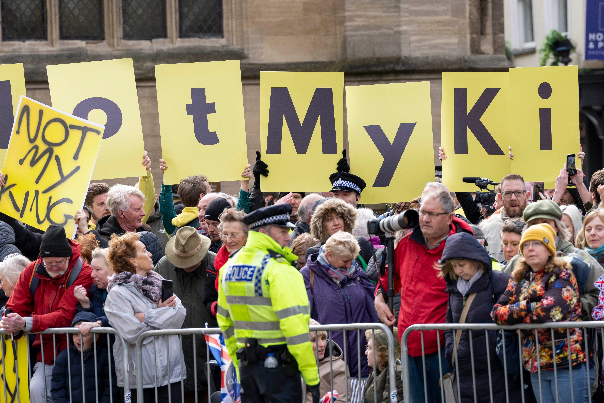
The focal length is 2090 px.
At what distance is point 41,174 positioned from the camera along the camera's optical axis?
15947 mm

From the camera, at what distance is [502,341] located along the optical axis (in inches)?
488

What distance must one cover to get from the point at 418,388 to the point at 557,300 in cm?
133

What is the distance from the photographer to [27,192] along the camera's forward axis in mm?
15947

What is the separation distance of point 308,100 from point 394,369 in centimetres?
604

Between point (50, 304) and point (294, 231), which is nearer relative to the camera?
point (50, 304)

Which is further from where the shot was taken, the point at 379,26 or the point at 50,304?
the point at 379,26

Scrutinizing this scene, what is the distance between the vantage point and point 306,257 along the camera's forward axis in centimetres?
1520

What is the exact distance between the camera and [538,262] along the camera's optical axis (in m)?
12.4

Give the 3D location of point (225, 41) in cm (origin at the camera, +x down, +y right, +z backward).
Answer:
(-227, -109, -2982)

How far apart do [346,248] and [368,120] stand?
14.1 ft

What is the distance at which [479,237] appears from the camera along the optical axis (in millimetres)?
15095

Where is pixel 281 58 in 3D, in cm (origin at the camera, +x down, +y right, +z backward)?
(-203, -29, -2976)

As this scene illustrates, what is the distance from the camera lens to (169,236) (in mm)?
19115

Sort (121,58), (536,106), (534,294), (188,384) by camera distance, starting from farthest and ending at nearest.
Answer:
(121,58) → (536,106) → (188,384) → (534,294)

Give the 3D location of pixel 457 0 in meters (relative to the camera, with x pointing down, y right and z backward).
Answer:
(-2.80, 2.16, -29.08)

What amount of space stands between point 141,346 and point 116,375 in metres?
0.41

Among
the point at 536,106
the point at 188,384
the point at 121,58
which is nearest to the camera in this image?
the point at 188,384

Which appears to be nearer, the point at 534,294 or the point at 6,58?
the point at 534,294

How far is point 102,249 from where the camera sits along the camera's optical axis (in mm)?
14507

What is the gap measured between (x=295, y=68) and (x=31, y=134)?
13545 mm

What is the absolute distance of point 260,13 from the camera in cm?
2969

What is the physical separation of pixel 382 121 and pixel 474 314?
583 centimetres
